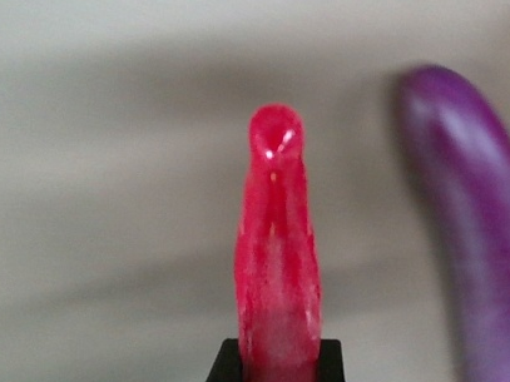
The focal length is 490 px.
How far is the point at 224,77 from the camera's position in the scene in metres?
0.189

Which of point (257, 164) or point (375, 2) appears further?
point (375, 2)

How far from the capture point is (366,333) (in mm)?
239

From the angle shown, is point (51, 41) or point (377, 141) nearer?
point (51, 41)

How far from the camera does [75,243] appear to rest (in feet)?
0.686

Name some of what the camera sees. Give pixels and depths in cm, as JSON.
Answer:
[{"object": "slim red chili pepper", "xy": [276, 253], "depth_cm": 13.3}]

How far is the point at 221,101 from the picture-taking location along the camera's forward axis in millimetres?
193

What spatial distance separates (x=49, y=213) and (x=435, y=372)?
0.205 m

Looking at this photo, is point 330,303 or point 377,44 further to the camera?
point 330,303

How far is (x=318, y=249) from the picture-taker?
0.220 metres

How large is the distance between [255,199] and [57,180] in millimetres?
100

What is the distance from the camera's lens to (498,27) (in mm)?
190

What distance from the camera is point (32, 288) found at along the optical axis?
21.5 centimetres

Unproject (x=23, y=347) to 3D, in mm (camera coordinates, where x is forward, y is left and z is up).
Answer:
(225, 101, -68)

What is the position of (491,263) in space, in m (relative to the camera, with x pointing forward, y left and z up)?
(0.195, -0.100, -0.031)

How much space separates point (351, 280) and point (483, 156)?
0.086 meters

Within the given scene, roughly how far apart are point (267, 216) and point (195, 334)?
0.118 m

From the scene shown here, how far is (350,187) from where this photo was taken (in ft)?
0.689
